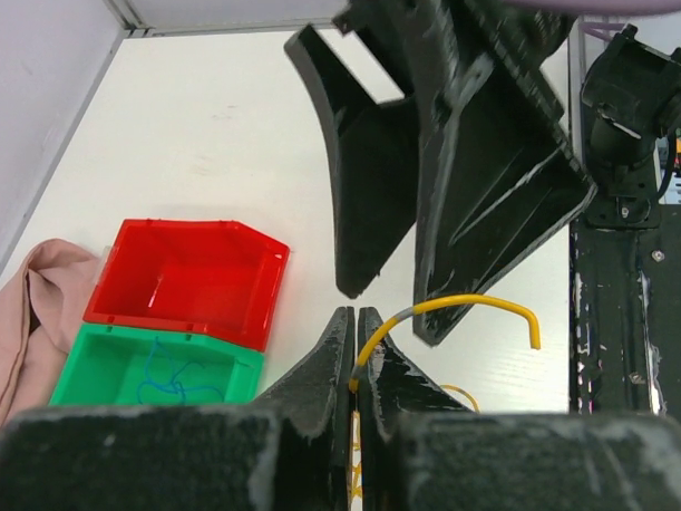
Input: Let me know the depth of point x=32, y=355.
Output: Roughly 520 millimeters.
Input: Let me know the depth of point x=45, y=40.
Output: Roughly 725 millimeters.
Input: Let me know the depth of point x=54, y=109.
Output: Roughly 749 millimeters.
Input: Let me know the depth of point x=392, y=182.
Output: Roughly 230 millimeters.
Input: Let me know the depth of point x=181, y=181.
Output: Roughly 652 millimeters.
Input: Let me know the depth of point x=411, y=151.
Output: Roughly 231 millimeters.
